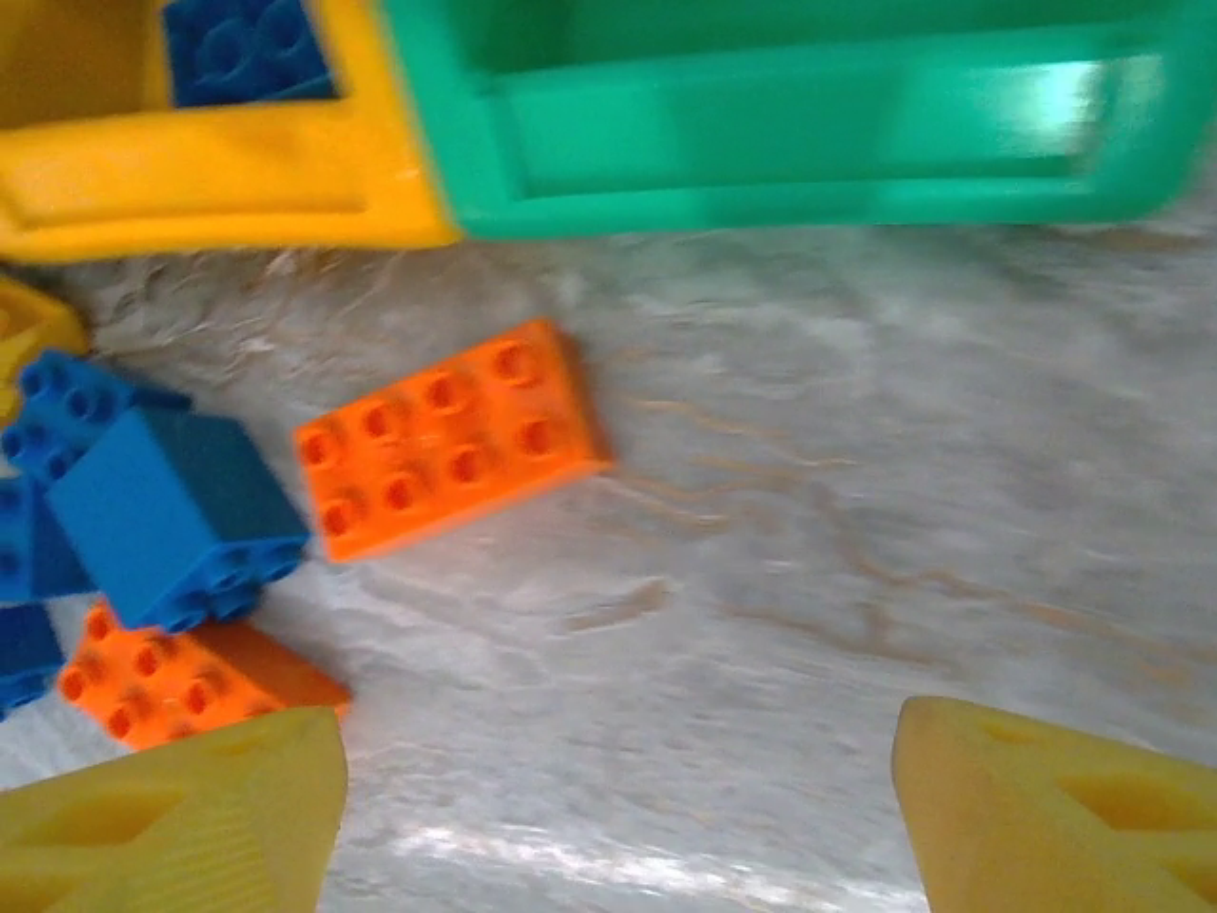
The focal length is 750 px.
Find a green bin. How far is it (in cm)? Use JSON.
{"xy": [799, 134], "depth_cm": 11.7}
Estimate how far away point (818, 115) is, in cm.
11.4
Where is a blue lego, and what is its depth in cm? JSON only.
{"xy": [173, 516], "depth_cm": 15.6}
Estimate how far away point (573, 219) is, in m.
0.13
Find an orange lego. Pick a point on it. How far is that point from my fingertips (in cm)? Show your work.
Where the fingertips would meet: at (619, 738), depth ≈ 9.3 cm
Orange lego: at (453, 438), depth ≈ 15.3 cm
Ahead = object depth - fingertip depth = 15.3 - 9.3 = 6.0 cm
Right of the fingertips ≈ -3.4 cm
Down from the fingertips ≈ -3.9 cm
Total distance = √(ahead² + right² + down²) = √(6.0² + (-3.4)² + (-3.9)²) = 7.9 cm
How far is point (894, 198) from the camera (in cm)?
12.0
